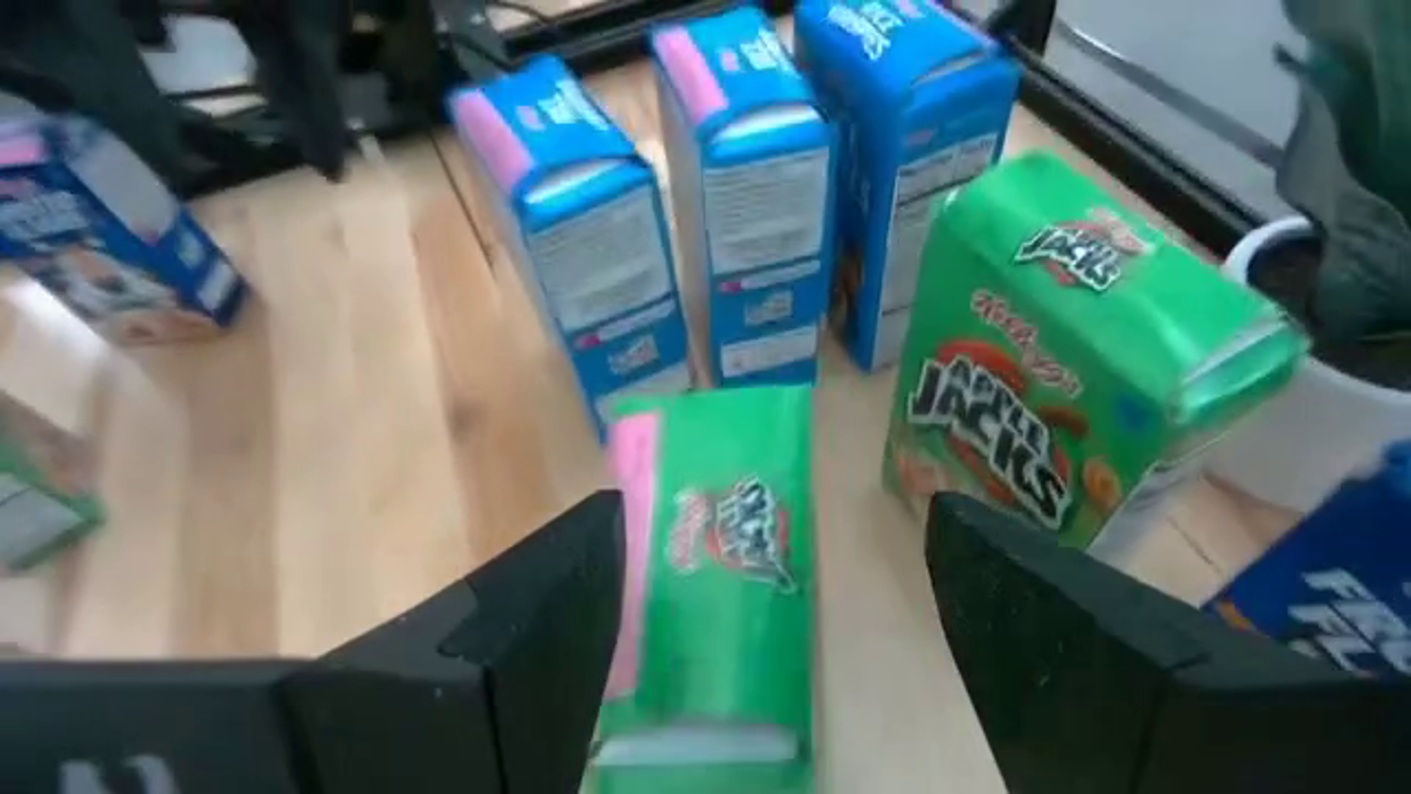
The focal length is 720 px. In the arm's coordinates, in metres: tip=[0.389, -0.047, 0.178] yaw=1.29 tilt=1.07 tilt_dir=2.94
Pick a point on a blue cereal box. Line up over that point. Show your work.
Blue cereal box: pixel (746, 133)
Spot straight below the gripper: (787, 580)
Error right in the picture ~ -0.002 m
Error up in the picture ~ 0.112 m
Picture right, in the arm's axes = (cos(yaw), sin(yaw)) = (cos(1.29), sin(1.29)) = (0.277, 0.961)
Picture up, in the arm's axes = (-sin(yaw), cos(yaw)) = (-0.961, 0.277)
Move = error right * picture right + error up * picture up = -0.002 * (0.277, 0.961) + 0.112 * (-0.961, 0.277) = (-0.108, 0.029) m
Goal = tip + move = (0.389, -0.047) + (-0.108, 0.029) = (0.281, -0.018) m
Length of the move = sqrt((-0.108)**2 + 0.029**2) = 0.112 m
Already lined up (within 0.02 m)? 0.112 >= 0.02, so no
